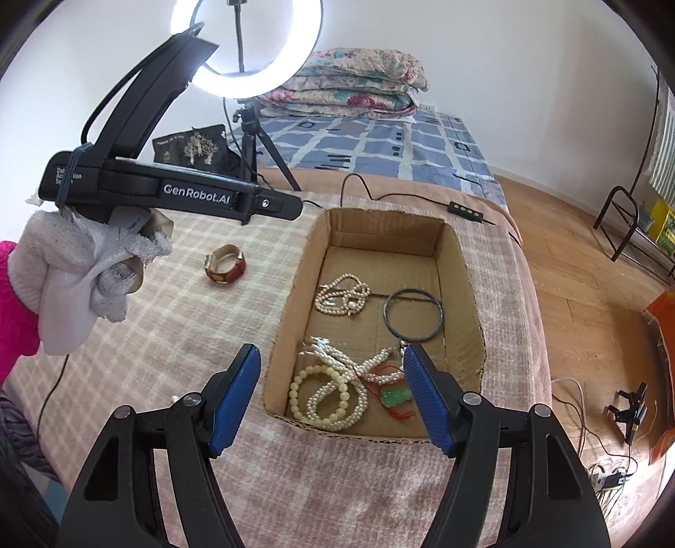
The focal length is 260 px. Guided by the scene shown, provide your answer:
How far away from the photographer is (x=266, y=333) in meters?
0.280

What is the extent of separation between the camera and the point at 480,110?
1.059m

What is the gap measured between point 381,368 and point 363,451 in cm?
8.3

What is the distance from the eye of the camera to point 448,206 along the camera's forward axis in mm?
437

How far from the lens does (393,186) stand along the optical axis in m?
0.487

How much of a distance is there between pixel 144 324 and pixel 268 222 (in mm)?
256

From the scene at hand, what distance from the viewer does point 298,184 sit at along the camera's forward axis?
19.73 inches

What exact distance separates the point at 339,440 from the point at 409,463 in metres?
0.068

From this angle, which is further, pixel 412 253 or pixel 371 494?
pixel 412 253

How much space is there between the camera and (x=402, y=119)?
914 mm

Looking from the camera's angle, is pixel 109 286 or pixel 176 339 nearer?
pixel 109 286

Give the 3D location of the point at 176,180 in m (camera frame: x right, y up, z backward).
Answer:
(-0.070, 0.045, -0.096)

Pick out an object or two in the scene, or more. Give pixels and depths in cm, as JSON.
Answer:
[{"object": "green pendant", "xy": [395, 396], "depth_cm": 21.7}, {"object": "cardboard box", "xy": [382, 230], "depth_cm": 33.8}, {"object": "watch", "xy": [226, 270], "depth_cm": 34.5}]

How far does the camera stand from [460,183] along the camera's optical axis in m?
0.543

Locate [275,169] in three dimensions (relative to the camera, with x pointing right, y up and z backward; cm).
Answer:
(-13.1, 25.4, -54.9)

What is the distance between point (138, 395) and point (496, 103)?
1.786 meters

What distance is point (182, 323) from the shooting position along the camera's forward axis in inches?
11.34
